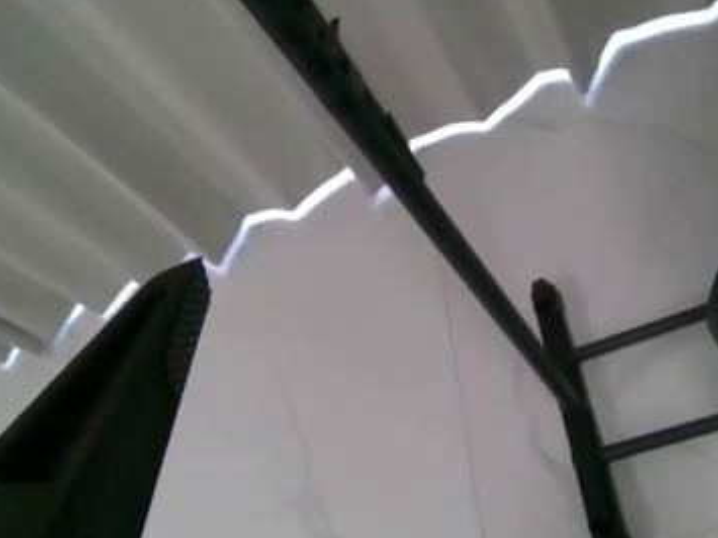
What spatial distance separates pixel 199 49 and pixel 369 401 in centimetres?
63.6

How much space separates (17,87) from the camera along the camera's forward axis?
110.8 centimetres

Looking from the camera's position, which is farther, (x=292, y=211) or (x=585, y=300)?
(x=292, y=211)

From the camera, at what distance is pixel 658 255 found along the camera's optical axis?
869mm

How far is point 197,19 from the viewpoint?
3.474 feet

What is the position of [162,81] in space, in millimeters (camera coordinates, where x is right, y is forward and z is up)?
(-329, 1148, 317)

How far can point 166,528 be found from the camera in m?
1.074

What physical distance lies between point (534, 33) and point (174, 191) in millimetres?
723

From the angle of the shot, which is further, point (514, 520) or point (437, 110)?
point (437, 110)

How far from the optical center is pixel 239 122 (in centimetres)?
122.0

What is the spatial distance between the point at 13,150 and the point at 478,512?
99.0cm

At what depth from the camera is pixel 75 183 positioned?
4.112 ft

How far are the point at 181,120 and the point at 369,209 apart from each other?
37.4cm

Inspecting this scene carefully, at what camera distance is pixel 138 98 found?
1167 millimetres

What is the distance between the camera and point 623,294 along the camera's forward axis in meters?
0.866

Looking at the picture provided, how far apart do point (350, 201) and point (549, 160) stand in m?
0.397

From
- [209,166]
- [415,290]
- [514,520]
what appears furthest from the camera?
[209,166]

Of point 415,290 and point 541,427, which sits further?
point 415,290

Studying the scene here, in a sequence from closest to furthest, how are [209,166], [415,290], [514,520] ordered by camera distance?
[514,520], [415,290], [209,166]

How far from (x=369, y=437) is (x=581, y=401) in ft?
1.079

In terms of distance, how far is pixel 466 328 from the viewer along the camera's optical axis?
97.8cm

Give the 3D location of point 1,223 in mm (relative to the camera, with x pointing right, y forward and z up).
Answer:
(-686, 1311, 87)

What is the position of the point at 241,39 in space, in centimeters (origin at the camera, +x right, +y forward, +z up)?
(-18.1, 105.8, 36.1)
